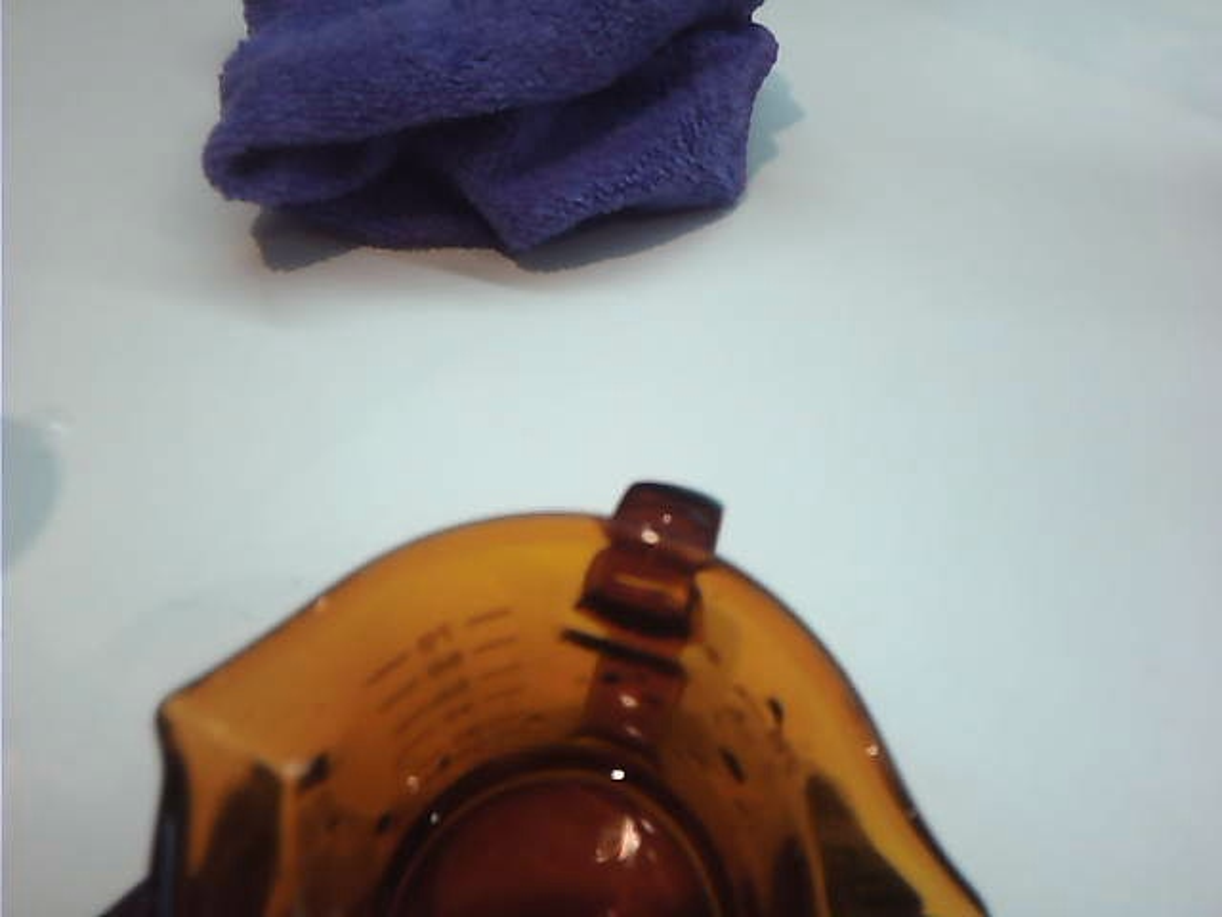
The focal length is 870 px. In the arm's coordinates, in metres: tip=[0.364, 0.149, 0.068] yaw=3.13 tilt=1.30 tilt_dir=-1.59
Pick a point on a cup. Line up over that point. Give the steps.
Cup: at (556, 765)
Where the gripper would land: (544, 876)
Error right in the image ≈ 0.000 m
Error up in the image ≈ 0.014 m
Image right, in the arm's axes = (cos(yaw), sin(yaw)) = (cos(3.13), sin(3.13)) = (-1.000, 0.012)
Image up, in the arm's axes = (-sin(yaw), cos(yaw)) = (-0.012, -1.000)
Move = error right * image right + error up * image up = 0.000 * (-1.000, 0.012) + 0.014 * (-0.012, -1.000) = (0.000, -0.014) m
Target = tip + move = (0.364, 0.149) + (0.000, -0.014) = (0.364, 0.135) m
Length of the move = sqrt(0.000^2 + (-0.014)^2) = 0.014 m
Lined up already (within 0.02 m)? 0.014 < 0.02, so yes
